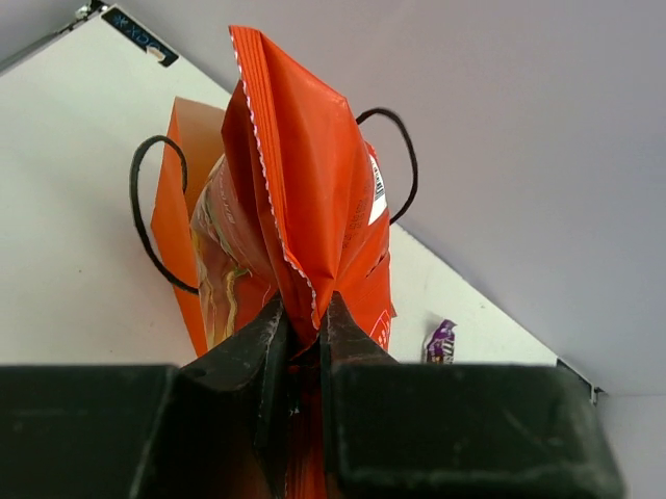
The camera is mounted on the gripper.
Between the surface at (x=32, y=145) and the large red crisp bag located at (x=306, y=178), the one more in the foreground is the large red crisp bag located at (x=306, y=178).
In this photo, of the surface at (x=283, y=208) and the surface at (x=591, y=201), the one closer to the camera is the surface at (x=283, y=208).
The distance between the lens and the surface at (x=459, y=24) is seventeen inches.
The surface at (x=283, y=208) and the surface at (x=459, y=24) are seventeen inches apart.
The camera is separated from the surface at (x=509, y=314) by thirty-one inches.
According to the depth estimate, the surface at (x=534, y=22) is sixteen inches from the camera.
